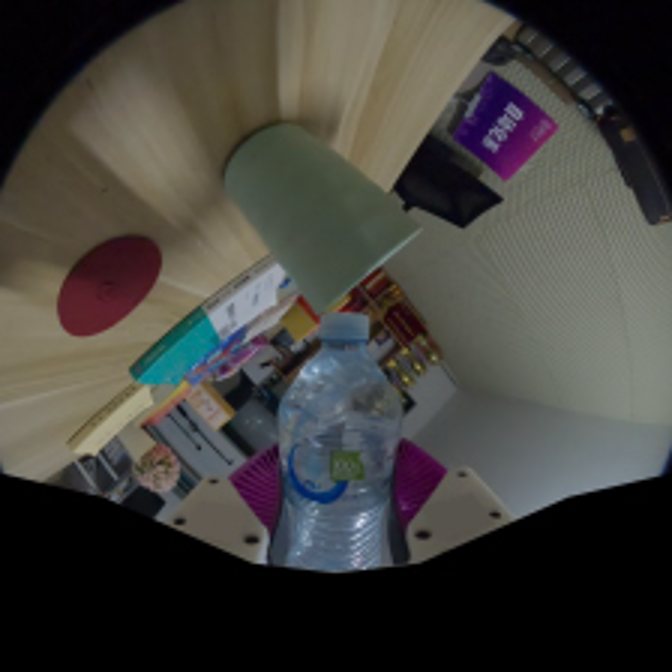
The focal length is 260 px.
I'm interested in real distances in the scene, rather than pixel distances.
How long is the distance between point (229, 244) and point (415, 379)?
3402mm

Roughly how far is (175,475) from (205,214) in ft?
1.683

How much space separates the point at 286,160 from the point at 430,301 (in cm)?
293.4

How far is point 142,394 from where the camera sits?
1.027ft

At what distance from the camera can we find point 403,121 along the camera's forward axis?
18.6 centimetres

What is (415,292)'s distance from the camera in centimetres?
298.7

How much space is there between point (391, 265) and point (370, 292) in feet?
1.494

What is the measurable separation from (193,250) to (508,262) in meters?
1.931

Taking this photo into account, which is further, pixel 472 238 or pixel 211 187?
pixel 472 238

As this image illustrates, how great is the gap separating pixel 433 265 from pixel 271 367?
7.456 feet

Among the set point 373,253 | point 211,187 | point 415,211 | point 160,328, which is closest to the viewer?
point 373,253

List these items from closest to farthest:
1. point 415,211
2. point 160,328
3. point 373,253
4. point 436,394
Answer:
point 373,253 < point 160,328 < point 415,211 < point 436,394

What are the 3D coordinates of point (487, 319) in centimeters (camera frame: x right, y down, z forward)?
(138.5, -13.9, 214.1)

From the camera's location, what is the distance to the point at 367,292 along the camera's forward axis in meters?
3.288

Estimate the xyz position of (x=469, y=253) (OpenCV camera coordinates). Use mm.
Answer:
(1046, -643, 1823)

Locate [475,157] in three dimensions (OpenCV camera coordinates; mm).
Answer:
(831, -1068, 1131)

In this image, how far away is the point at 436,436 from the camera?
10.236 ft

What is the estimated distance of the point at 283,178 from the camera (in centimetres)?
11.1

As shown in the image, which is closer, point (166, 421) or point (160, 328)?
point (160, 328)

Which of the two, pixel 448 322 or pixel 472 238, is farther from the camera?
pixel 448 322

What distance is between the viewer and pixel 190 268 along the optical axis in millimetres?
208

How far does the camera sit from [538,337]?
1.637 metres

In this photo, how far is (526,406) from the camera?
2211 millimetres
